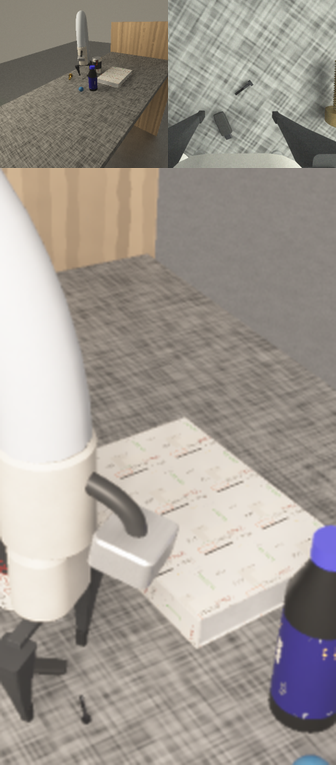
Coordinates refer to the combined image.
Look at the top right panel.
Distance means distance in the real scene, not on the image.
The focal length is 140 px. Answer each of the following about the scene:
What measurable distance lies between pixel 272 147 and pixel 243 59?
11.5 centimetres

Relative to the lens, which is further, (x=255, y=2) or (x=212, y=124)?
(x=212, y=124)

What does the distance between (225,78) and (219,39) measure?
1.73 inches

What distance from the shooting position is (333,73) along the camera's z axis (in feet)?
0.530

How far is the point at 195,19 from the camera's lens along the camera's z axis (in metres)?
0.142

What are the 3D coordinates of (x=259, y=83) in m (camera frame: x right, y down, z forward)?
(0.009, -0.001, 0.158)

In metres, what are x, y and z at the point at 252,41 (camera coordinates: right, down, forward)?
(0.000, -0.047, 0.150)

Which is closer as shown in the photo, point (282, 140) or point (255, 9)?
point (255, 9)

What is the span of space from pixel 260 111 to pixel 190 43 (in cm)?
11.0

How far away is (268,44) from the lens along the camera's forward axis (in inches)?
5.96

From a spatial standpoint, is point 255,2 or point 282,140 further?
point 282,140

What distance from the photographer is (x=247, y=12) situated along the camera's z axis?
14.4cm

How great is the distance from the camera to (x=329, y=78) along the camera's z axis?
6.39 inches

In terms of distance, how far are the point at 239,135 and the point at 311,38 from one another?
13.9 centimetres

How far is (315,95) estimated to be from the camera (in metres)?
0.165

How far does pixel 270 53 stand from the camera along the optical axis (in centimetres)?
15.3

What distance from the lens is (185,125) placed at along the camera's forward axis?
104mm
